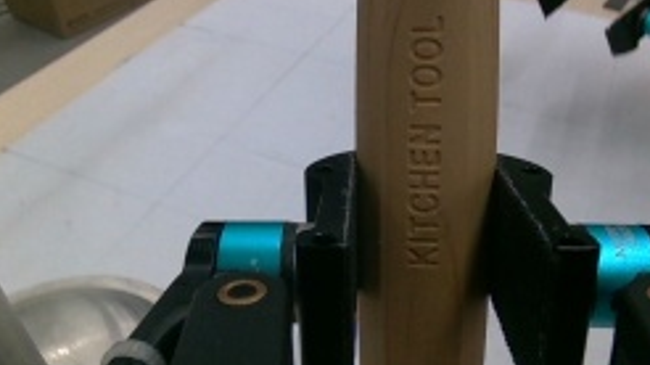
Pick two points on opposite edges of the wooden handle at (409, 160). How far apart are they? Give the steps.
True span ≈ 2.0 cm
Endpoints: (358, 160), (492, 160)
Apparent span = 492 - 358 = 134 px
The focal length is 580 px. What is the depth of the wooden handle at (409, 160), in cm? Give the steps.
Depth = focal length * true span / apparent span = 580 * 2.0 / 134 = 8.7 cm
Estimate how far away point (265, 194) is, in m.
0.37
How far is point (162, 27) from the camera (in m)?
0.53
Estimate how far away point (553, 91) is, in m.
0.47
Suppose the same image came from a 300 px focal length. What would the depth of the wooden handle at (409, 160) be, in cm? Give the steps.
Depth = focal length * true span / apparent span = 300 * 2.0 / 134 = 4.5 cm
